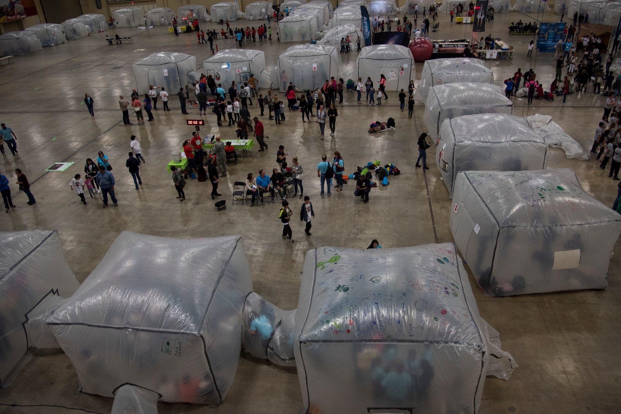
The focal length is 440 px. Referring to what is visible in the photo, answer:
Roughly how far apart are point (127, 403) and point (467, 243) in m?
7.03

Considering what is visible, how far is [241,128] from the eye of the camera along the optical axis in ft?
53.0

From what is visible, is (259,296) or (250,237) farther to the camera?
(250,237)

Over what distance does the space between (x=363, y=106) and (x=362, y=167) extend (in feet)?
22.2

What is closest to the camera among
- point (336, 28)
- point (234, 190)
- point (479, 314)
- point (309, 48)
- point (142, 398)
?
point (142, 398)

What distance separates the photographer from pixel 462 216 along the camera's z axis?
381 inches

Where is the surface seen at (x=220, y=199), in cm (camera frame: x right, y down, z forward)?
(-265, -23, 1300)

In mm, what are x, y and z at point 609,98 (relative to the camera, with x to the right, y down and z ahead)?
(11324, -4107, 16440)

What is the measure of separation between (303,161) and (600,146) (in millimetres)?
9835

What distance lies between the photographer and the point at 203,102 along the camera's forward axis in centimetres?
1946

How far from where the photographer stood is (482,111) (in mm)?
14153

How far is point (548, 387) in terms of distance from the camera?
22.6 ft

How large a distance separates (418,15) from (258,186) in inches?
1494

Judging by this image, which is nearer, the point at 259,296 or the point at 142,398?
the point at 142,398

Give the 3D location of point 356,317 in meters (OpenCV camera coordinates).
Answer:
(0.63, 1.51, 5.99)

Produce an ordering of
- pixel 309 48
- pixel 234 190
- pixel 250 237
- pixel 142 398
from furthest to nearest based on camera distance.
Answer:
1. pixel 309 48
2. pixel 234 190
3. pixel 250 237
4. pixel 142 398

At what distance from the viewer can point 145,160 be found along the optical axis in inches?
623

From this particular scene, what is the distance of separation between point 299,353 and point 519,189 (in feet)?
18.2

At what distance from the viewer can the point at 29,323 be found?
7804 mm

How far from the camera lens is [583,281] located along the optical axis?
864 cm

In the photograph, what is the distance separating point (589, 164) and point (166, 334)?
1362 cm

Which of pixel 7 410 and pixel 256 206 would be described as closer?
pixel 7 410

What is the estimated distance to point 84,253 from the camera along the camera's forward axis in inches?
432
